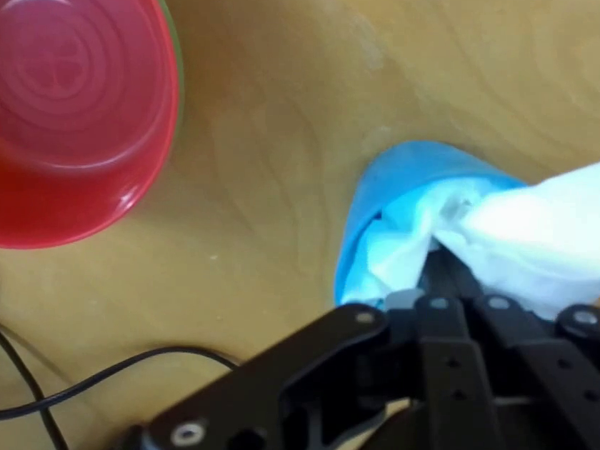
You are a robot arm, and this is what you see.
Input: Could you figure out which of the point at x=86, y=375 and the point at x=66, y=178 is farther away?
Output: point at x=86, y=375
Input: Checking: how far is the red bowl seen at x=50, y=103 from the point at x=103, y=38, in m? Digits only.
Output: 0.035
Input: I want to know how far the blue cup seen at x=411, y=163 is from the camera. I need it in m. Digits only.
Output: 0.195
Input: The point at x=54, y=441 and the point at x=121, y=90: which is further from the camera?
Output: point at x=54, y=441
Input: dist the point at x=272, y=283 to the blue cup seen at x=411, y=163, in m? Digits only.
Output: 0.095
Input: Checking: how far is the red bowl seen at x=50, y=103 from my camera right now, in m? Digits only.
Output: 0.216
